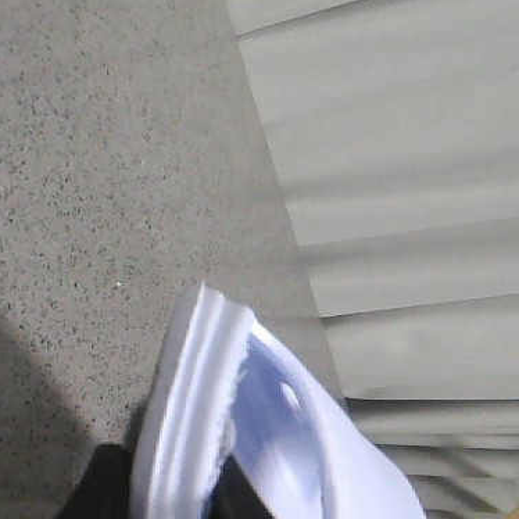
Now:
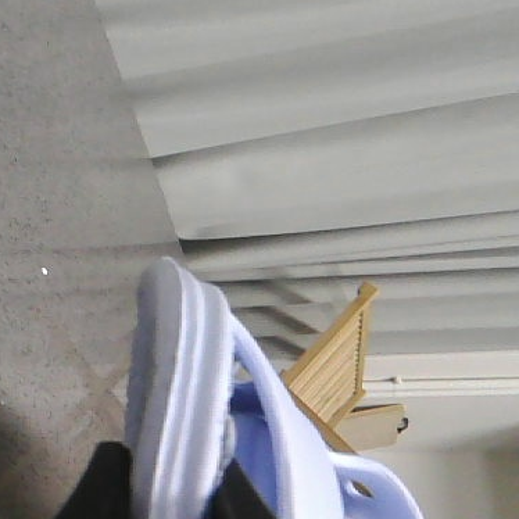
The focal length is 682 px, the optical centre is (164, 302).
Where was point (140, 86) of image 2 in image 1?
[314, 252]
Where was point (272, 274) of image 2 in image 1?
[446, 441]
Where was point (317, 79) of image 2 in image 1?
[497, 249]
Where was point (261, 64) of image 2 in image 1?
[437, 234]
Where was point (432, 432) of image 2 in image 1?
out of view
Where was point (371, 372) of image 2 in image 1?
out of view
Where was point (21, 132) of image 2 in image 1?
hidden
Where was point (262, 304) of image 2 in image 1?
[435, 474]
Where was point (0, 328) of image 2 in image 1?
hidden
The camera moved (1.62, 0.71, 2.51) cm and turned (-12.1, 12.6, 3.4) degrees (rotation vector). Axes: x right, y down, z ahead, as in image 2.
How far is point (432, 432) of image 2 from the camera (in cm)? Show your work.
Match in image 1: out of view, so can't triangulate
Estimated depth ≈ 164.2 cm
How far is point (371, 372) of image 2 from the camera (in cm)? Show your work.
Match in image 1: out of view, so can't triangulate
Estimated depth ≈ 135.9 cm
